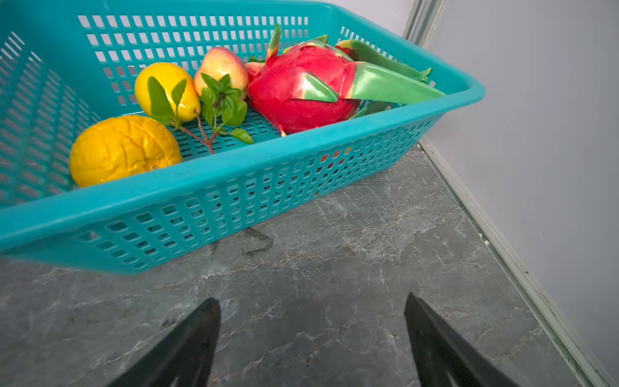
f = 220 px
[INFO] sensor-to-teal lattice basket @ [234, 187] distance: 12 cm
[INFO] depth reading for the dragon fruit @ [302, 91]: 20 cm
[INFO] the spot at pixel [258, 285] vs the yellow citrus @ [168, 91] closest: the spot at pixel [258, 285]
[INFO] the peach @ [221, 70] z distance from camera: 22 cm
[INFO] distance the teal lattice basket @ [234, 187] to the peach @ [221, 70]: 16 cm
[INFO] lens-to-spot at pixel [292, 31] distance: 31 cm
